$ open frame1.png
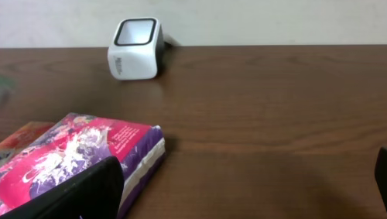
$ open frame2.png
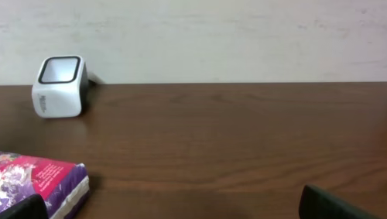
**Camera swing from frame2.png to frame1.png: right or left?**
left

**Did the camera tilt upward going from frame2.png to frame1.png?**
no

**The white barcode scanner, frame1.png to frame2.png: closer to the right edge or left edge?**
left edge

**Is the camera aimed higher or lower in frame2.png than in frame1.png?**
higher

